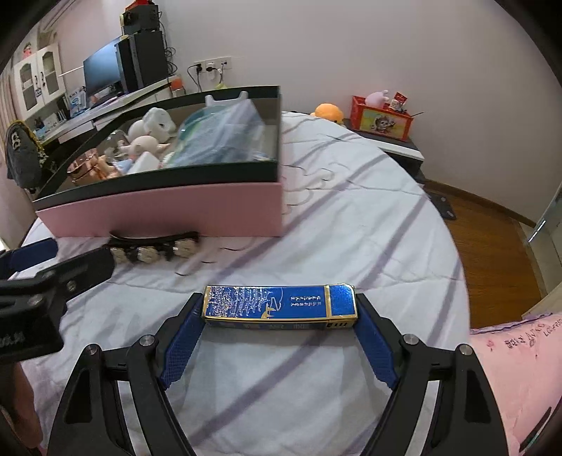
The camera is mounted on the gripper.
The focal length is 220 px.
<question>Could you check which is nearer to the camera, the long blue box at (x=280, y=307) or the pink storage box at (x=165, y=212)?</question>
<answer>The long blue box</answer>
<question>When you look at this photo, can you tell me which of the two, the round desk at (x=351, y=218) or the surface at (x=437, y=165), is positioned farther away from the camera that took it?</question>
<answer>The surface at (x=437, y=165)</answer>
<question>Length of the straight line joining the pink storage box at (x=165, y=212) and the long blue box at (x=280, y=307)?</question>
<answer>10.0 cm</answer>
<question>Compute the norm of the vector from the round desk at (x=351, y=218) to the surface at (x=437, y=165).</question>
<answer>162.6 cm</answer>
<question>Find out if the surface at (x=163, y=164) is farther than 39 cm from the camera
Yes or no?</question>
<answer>No</answer>
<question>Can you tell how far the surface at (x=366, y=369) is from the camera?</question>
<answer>9.3 cm</answer>
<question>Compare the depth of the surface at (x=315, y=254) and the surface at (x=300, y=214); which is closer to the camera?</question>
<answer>The surface at (x=315, y=254)</answer>
